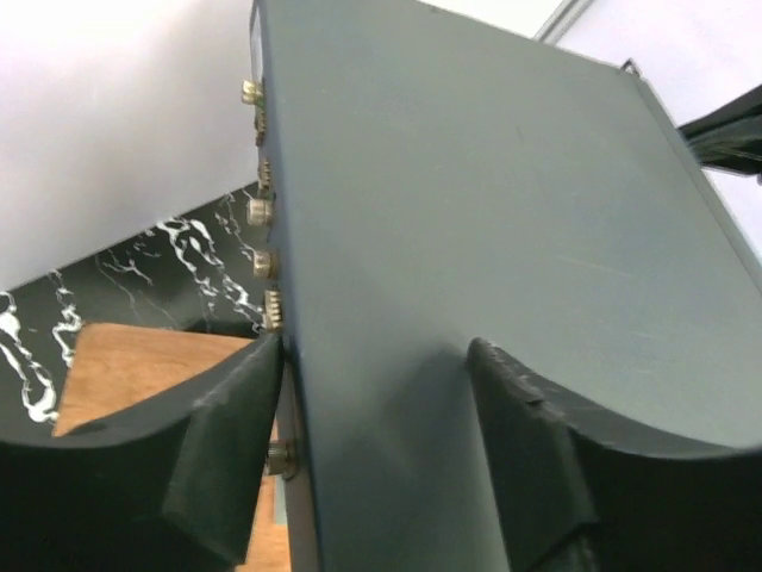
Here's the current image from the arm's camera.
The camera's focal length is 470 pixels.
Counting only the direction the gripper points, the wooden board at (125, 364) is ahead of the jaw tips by 10.8 cm.
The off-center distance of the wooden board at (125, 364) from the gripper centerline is 20.2 cm to the left.
